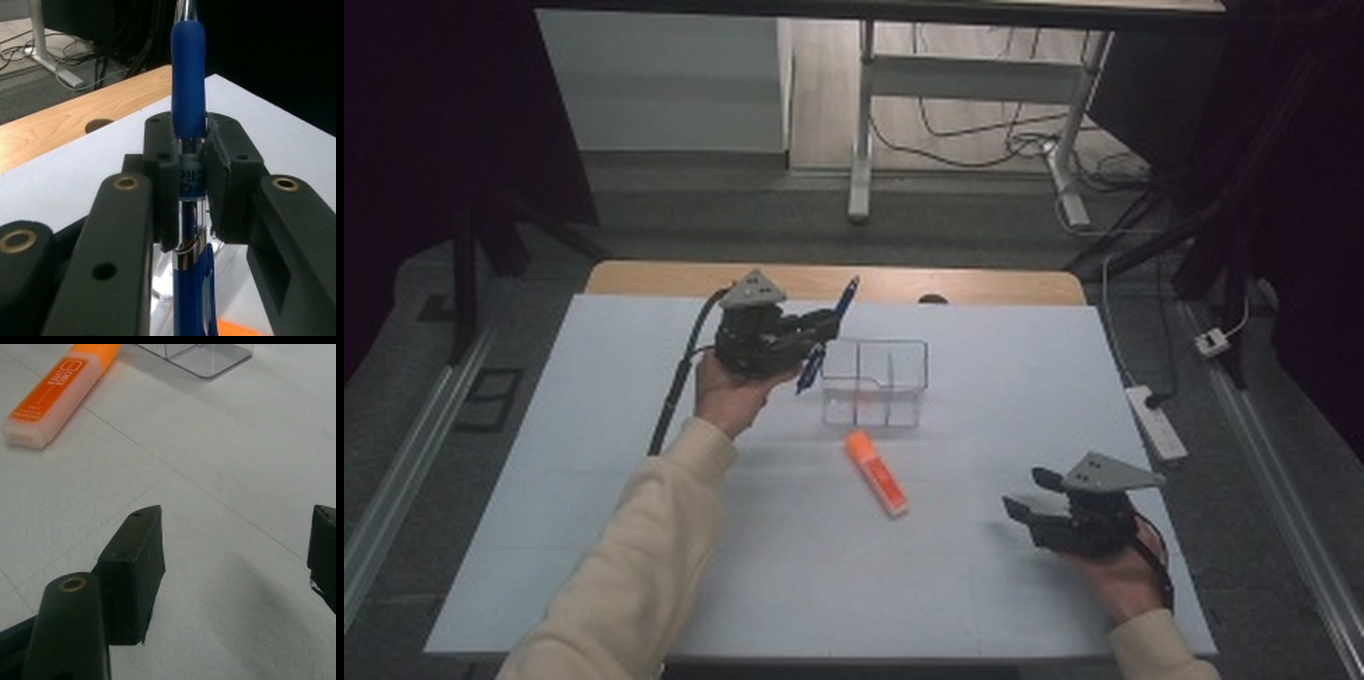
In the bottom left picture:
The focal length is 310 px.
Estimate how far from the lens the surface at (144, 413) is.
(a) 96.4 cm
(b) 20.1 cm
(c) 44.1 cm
b
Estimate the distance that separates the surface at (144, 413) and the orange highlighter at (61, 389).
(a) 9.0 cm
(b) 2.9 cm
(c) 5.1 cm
c
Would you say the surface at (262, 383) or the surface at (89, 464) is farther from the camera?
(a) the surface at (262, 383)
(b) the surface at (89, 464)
a
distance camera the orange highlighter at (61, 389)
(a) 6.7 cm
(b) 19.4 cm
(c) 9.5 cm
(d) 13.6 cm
b
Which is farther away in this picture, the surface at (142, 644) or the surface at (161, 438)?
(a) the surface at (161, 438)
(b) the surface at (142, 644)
a
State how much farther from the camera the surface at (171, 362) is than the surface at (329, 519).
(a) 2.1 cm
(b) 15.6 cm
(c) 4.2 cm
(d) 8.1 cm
b
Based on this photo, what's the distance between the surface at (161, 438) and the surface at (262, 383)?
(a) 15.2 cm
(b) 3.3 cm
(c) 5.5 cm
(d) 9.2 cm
d
